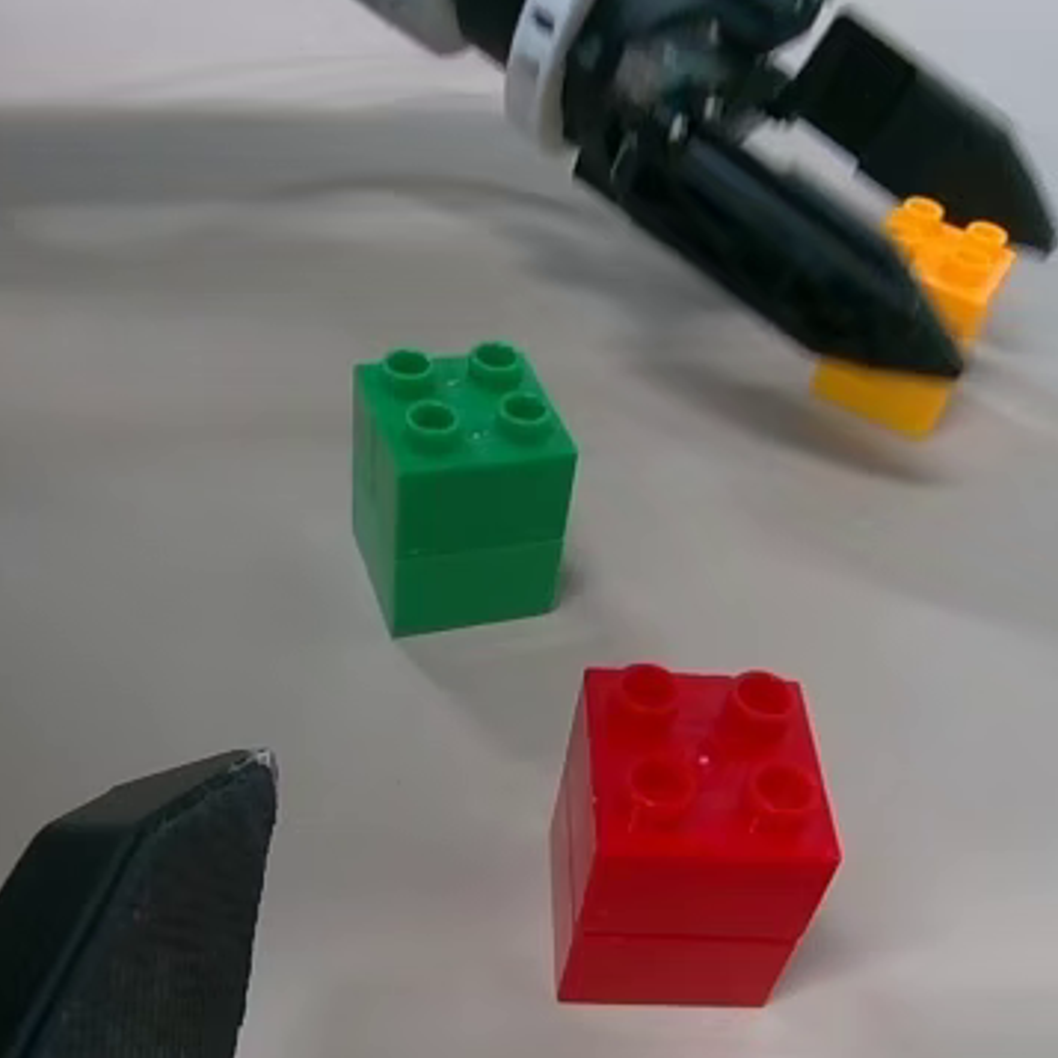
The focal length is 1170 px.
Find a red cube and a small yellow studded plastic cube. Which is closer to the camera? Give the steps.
Red cube: at (691, 831), depth ≈ 13.9 cm
Small yellow studded plastic cube: at (961, 265), depth ≈ 25.2 cm
Comparison: 13.9 < 25.2
Closer to the camera: red cube
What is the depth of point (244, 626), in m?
0.20
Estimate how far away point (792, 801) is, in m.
0.14
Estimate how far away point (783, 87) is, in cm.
28.0
